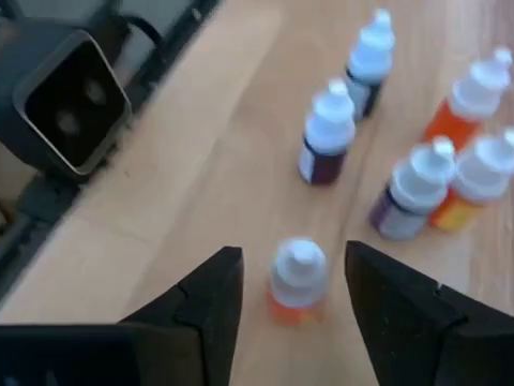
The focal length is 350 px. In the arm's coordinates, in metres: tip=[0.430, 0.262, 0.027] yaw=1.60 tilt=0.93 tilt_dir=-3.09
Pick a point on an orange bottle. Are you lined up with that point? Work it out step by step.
Orange bottle: pixel (297, 281)
Going straight down, the gripper lands at: (292, 282)
Gap right in the image ≈ 0.000 m
Gap up in the image ≈ -0.014 m
Image right, in the arm's axes = (cos(yaw), sin(yaw)) = (cos(1.60), sin(1.60)) = (-0.029, 1.000)
Image up, in the arm's axes = (-sin(yaw), cos(yaw)) = (-1.000, -0.029)
Move = gap right · image right + gap up · image up = 0.000 · (-0.029, 1.000) + (-0.014) · (-1.000, -0.029) = (0.014, 0.000) m
New position = tip + move = (0.430, 0.262) + (0.014, 0.000) = (0.444, 0.262) m
Distance to move = √(0.014² + 0.000²) = 0.014 m
Lined up (within 0.02 m)? 0.014 < 0.02, so yes
